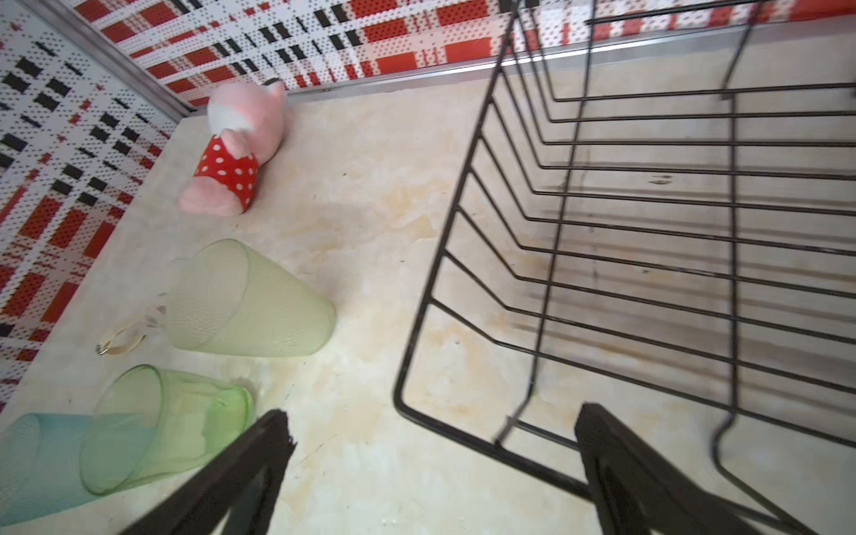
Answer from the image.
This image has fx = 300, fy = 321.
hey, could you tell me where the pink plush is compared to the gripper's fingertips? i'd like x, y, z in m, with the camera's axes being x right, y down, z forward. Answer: [-0.240, -0.236, 0.289]
